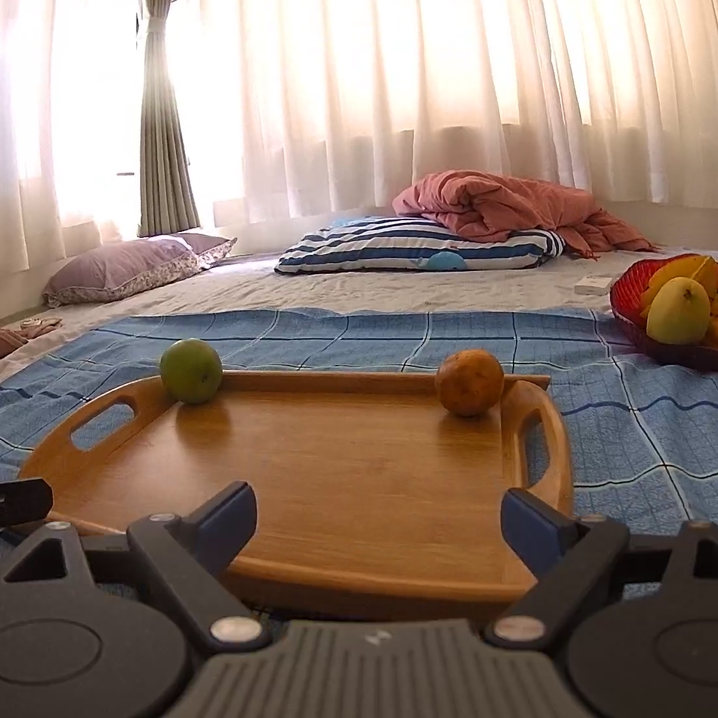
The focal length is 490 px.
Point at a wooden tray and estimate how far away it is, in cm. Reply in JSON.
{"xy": [373, 587], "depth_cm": 18.5}
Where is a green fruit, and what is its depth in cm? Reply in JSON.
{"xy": [191, 372], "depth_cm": 40.4}
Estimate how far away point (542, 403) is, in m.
0.31
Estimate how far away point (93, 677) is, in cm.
4.2
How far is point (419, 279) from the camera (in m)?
1.00
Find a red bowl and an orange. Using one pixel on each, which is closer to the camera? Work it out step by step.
Red bowl: pixel (623, 301), depth: about 54.9 cm
Orange: pixel (468, 382), depth: about 34.3 cm
Depths: 34.3 < 54.9
Answer: orange
